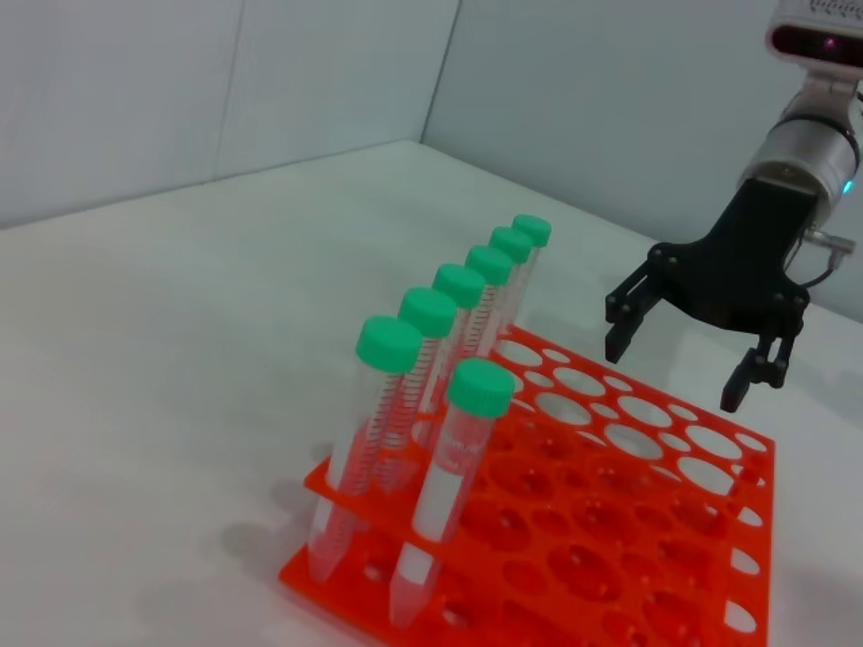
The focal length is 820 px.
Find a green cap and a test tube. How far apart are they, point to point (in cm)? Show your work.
Green cap: at (480, 387), depth ≈ 25.8 cm
Test tube: at (387, 347), depth ≈ 26.6 cm
Difference in the image plane ≈ 3.2 cm
Depth difference = 26.6 - 25.8 = 0.8 cm
Distance = sqrt(difference in the image plane^2 + depth difference^2) = sqrt(3.2^2 + 0.8^2) = 3.3 cm
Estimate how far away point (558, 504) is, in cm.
32.5
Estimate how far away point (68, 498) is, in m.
0.330
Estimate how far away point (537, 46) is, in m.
0.908
